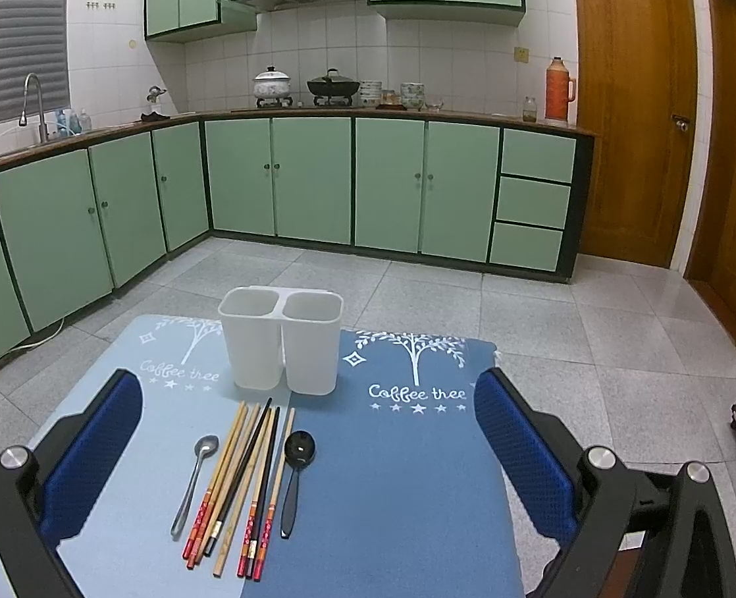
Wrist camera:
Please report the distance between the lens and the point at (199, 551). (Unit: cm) Depth: 30.9cm.
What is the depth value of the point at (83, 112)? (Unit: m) 1.702m, roughly.
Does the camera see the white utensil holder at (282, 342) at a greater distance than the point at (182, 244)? No.
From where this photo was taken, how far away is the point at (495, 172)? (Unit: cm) I'd say 182.0cm.
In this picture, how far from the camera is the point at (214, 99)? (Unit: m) Close to 2.530m.
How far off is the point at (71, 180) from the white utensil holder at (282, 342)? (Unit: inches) It's about 57.5in.
